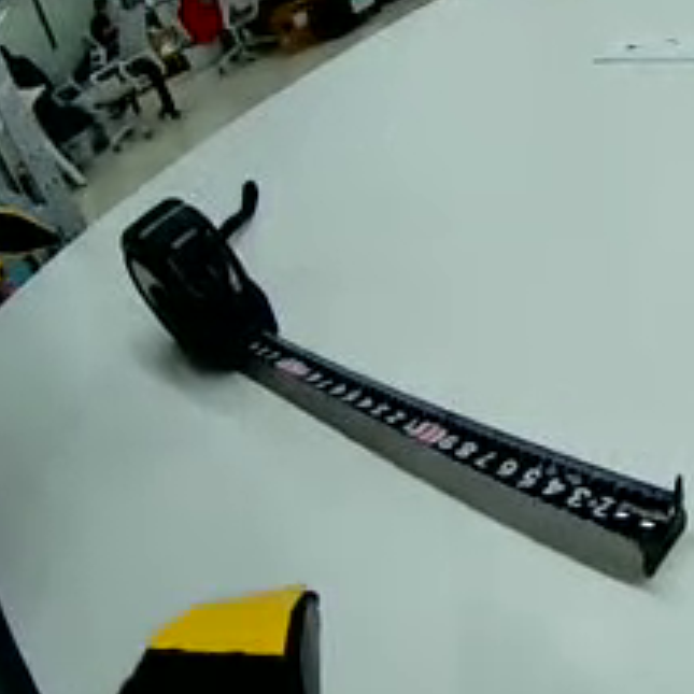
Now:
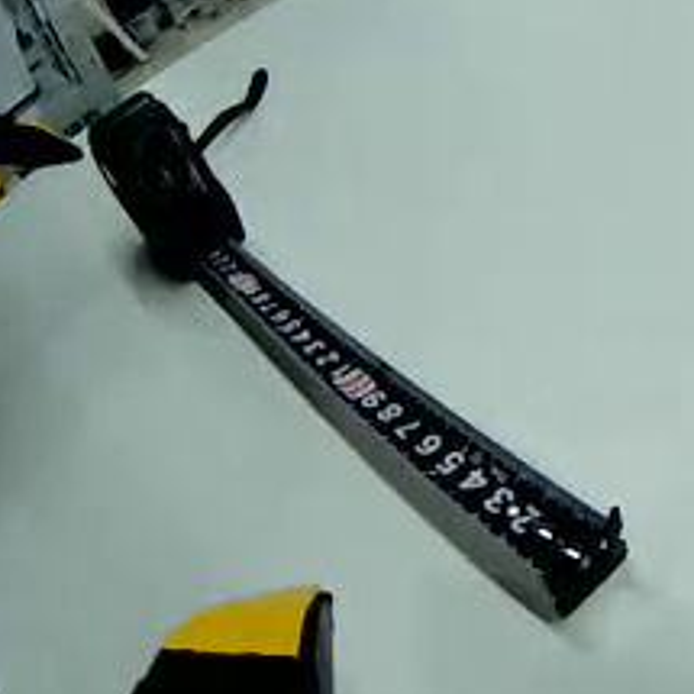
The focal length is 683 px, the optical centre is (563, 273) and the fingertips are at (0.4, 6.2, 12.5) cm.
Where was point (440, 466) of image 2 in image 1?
[523, 482]
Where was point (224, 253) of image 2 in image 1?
[262, 344]
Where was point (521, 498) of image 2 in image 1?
[597, 493]
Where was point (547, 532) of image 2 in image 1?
[623, 513]
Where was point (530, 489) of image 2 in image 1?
[604, 483]
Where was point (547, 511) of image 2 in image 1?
[620, 497]
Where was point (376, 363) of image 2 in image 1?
[441, 413]
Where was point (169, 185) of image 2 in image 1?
[214, 284]
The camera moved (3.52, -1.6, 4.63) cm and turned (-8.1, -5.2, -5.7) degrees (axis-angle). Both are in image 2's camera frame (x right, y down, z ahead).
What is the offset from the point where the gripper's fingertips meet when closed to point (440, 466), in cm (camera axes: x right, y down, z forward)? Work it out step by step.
Same point in image 1: (523, 482)
Lens distortion: small
Corrected for the turn = (523, 482) rotated by (8.1, 5.2, 5.7) degrees = (570, 378)
Shift in x = 570 - 440 = 130 px
Pixels from centre = 570 - 563 = 7 px
Depth = (focal length * move right - pixels from centre * move ahead) / shift = (683 * 3.52 - 7 * 4.63) / 130 = (2404.16 - 32.41) / 130 = 2371.75 / 130 = 18.2 cm
Right of the camera ≈ -3.4 cm
Down from the camera ≈ 5.4 cm
From the fingertips = (right, down, depth) - fingertips = (-3.4, 5.4, 18.2) - (0.4, 6.2, 12.5) = (-3.8, -0.8, 5.7) cm
Between the fingers? no
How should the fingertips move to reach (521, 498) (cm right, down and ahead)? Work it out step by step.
Same point in image 1: (597, 493)
Lens distortion: small
Corrected for the turn = (597, 493) rotated by (8.1, 5.2, 5.7) degrees = (641, 397)
Shift in x = 641 - 521 = 120 px
Pixels from centre = 641 - 563 = 78 px
Depth = (focal length * move right - pixels from centre * move ahead) / shift = (683 * 3.52 - 78 * 4.63) / 120 = (2404.16 - 361.14) / 120 = 2043.02 / 120 = 17.0 cm
Right of the camera ≈ -1.1 cm
Down from the camera ≈ 5.8 cm
From the fingertips = (right, down, depth) - fingertips = (-1.1, 5.8, 17.0) - (0.4, 6.2, 12.5) = (-1.5, -0.4, 4.5) cm
Between the fingers? no
